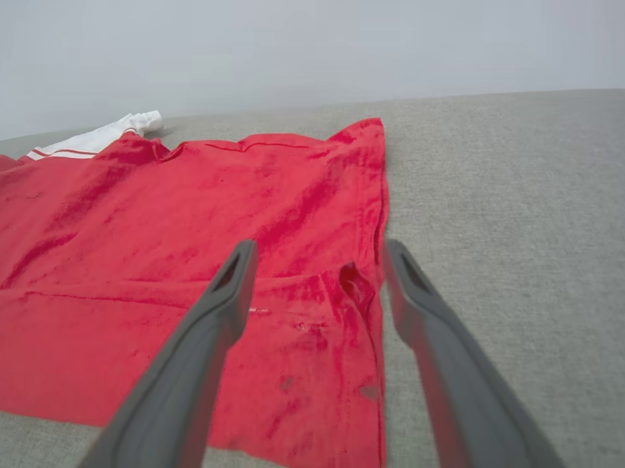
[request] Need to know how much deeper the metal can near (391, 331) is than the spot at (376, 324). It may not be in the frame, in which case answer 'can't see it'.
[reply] can't see it
[request] Where in the image can you see any garment? It may not be in the frame, in which case answer 'can't see it'.
[reply] (160, 227)
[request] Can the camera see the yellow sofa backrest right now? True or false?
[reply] false
